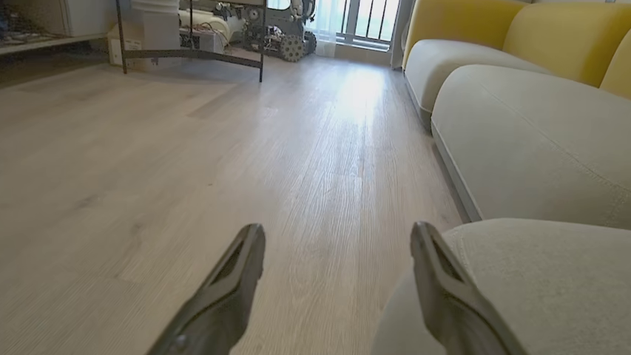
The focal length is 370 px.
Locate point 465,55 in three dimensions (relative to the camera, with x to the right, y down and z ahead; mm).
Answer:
(689, -563, 1641)

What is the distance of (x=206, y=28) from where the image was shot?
2.737 meters

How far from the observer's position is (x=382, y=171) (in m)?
1.250

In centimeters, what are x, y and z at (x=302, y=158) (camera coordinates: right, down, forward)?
(-4.6, -6.6, 128.6)

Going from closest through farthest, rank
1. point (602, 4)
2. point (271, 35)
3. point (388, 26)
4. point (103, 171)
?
point (103, 171) < point (602, 4) < point (271, 35) < point (388, 26)

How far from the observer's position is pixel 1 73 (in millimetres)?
1812

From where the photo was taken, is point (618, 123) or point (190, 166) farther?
point (190, 166)

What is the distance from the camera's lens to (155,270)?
72.0cm

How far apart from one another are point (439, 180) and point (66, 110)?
56.18 inches

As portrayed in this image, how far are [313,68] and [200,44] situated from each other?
850 mm

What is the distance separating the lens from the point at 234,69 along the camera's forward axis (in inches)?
97.83

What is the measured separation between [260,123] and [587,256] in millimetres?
1412

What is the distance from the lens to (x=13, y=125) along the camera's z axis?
1.270 metres

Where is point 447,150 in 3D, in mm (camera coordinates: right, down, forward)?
(435, -89, 1184)

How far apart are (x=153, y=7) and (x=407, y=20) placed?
2.334 meters

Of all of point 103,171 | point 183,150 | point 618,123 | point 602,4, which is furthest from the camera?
point 602,4

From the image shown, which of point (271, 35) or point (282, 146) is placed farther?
point (271, 35)

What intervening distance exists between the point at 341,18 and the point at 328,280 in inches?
141.33

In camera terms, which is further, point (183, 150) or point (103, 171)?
point (183, 150)

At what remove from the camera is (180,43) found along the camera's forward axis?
7.599ft

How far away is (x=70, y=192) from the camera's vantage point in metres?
0.933

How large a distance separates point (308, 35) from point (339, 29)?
1.793ft

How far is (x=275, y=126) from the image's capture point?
156.4 cm
